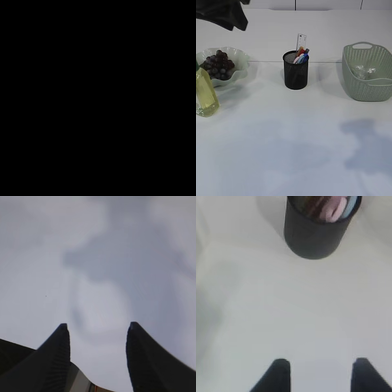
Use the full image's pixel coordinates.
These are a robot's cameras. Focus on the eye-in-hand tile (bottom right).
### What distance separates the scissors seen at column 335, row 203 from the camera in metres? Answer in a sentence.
The scissors seen at column 335, row 203 are at a depth of 0.342 meters.

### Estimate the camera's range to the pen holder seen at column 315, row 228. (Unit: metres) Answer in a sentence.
The distance from the camera to the pen holder seen at column 315, row 228 comes out to 0.344 meters.

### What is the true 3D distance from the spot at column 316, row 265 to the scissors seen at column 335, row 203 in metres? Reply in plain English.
Straight-line distance, the spot at column 316, row 265 to the scissors seen at column 335, row 203: 0.108 meters.

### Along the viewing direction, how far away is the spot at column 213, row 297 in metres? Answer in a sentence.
The spot at column 213, row 297 has a depth from the camera of 0.409 meters.

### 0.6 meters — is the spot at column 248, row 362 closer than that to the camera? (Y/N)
Y

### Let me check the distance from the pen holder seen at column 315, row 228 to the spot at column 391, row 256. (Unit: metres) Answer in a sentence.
The distance of the pen holder seen at column 315, row 228 from the spot at column 391, row 256 is about 0.153 meters.

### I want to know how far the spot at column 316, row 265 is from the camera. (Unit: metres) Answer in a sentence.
The spot at column 316, row 265 is at a depth of 0.432 meters.

